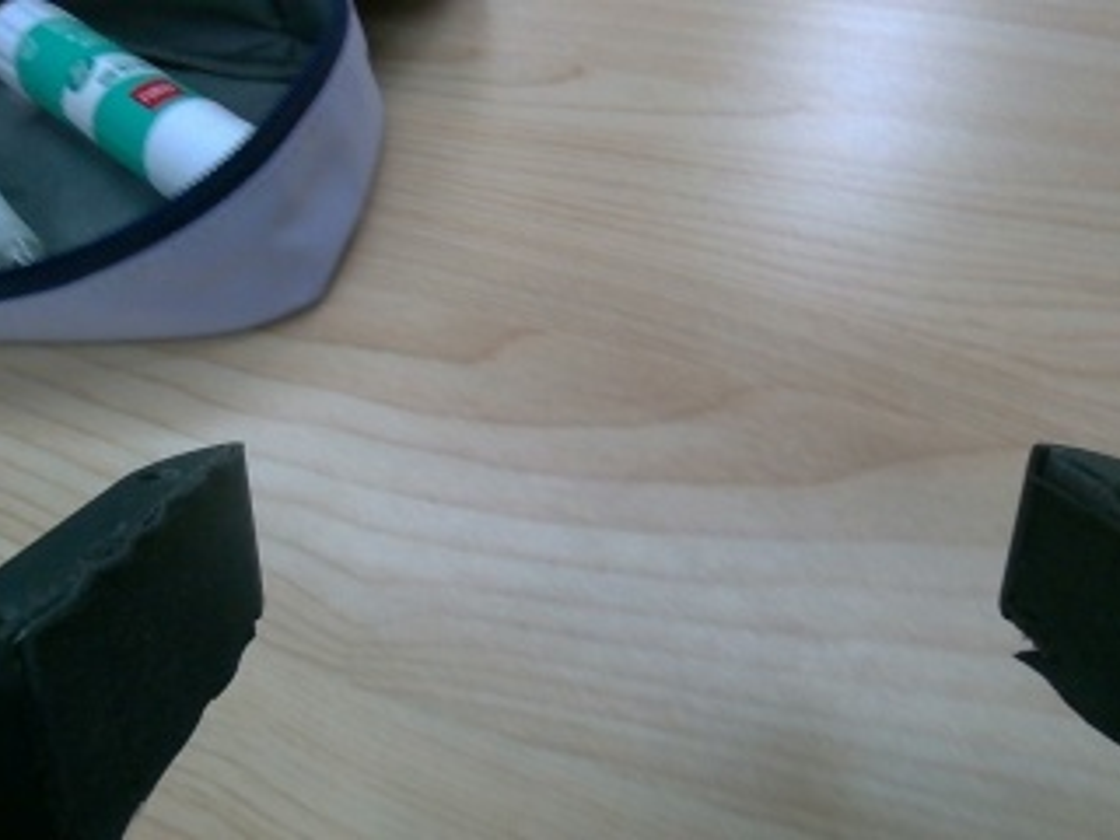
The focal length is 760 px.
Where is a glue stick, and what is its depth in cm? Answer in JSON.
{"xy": [166, 131], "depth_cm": 17.2}
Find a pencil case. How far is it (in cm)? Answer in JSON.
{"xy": [208, 260], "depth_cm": 16.0}
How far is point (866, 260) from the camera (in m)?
0.185
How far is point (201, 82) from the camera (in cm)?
21.7
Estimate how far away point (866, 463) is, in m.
0.159
